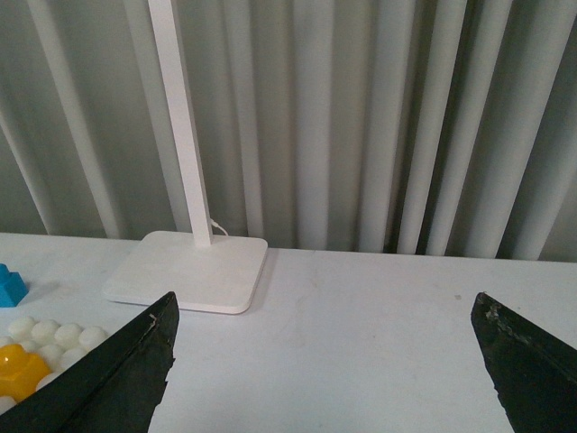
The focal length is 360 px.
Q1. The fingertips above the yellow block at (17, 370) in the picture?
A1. Yes.

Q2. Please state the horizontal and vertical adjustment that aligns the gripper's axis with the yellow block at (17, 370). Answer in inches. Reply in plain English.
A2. Shift 10.1 inches left and 8.4 inches down.

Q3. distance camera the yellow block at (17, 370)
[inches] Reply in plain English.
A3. Estimated at 12.8 inches.

